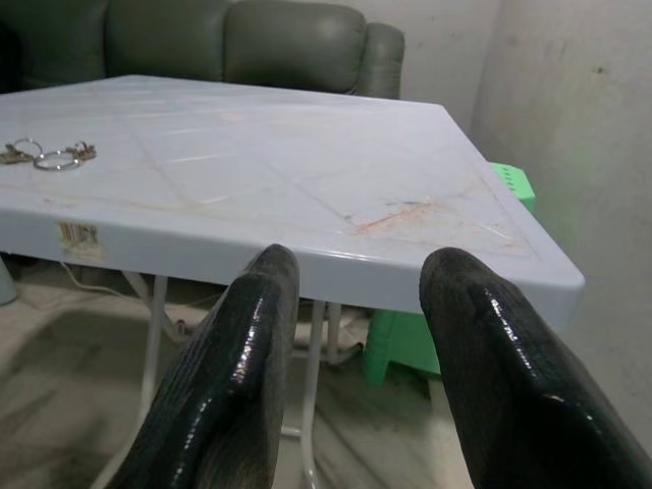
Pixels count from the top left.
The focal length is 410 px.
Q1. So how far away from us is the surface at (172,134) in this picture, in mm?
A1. 510

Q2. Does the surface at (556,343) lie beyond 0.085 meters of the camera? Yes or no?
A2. No

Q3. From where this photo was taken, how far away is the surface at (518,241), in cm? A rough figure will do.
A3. 32

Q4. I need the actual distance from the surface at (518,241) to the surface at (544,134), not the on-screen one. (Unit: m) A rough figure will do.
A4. 0.87

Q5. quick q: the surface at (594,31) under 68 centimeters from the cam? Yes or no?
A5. No

